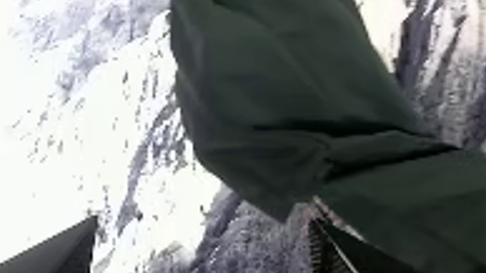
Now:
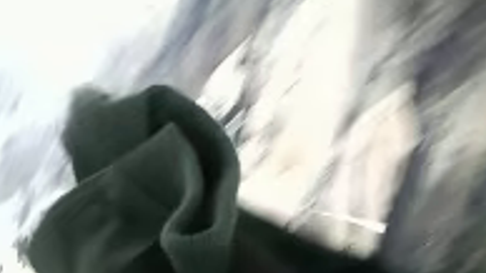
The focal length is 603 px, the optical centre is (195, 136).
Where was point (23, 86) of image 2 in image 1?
out of view
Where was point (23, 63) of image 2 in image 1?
out of view
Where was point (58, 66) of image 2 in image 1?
out of view
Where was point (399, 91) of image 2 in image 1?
out of view
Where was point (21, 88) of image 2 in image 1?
out of view
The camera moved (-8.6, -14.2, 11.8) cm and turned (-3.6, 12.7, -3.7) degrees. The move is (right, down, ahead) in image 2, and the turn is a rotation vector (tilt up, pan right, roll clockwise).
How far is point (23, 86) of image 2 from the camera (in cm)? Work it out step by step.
In image 1: out of view, so can't triangulate
Estimated depth ≈ 28.0 cm
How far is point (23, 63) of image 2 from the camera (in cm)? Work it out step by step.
In image 1: out of view, so can't triangulate
Estimated depth ≈ 27.7 cm
